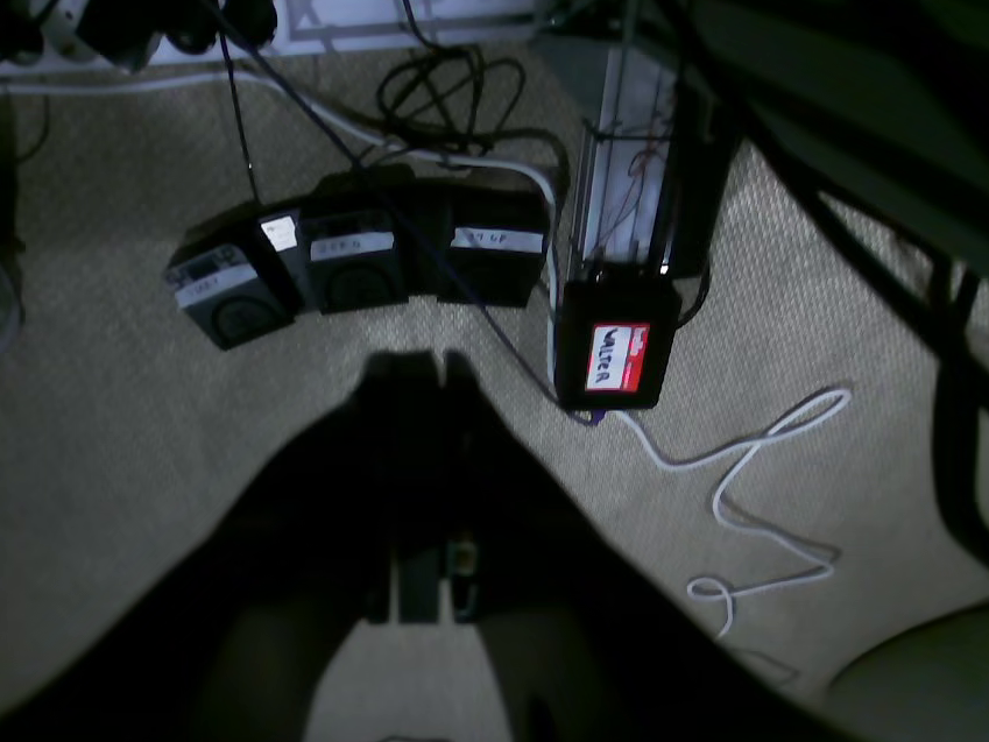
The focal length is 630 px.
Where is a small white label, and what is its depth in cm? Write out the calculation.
Pixel: (359, 244)
Edge pixels: (310, 251), (394, 239)
Size in pixels = √((394 − 310)² + (251 − 239)²) = 85 px
Real size ≈ 8.4 cm
Distance = focal length × real size ÷ size in pixels = 630 × 8.4 ÷ 85 = 62.3 cm
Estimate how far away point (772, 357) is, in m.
0.751
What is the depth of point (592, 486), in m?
0.867
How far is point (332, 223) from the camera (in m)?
0.614
